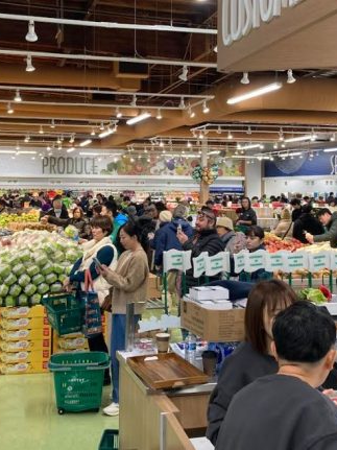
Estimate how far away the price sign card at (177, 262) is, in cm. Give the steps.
Opposite edges: (163, 261), (191, 261)
True span ~ 28.5 cm
Apparent span = 191 - 163 = 28 px
Focal length ~ 590 px
Distance = focal length * true span / apparent span = 590 * 28.5 / 28 = 600.5 cm
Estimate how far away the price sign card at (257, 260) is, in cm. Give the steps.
Opposite edges: (257, 250), (257, 270)
True span ~ 20.8 cm
Apparent span = 270 - 250 = 20 px
Distance = focal length * true span / apparent span = 590 * 20.8 / 20 = 613.6 cm
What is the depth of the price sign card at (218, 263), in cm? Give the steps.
Opposite edges: (205, 264), (230, 264)
True span ~ 24.5 cm
Apparent span = 230 - 205 = 25 px
Distance = focal length * true span / apparent span = 590 * 24.5 / 25 = 578.2 cm
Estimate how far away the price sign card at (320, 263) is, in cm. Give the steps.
Opposite edges: (308, 261), (330, 261)
True span ~ 23.1 cm
Apparent span = 330 - 308 = 22 px
Distance = focal length * true span / apparent span = 590 * 23.1 / 22 = 619.5 cm
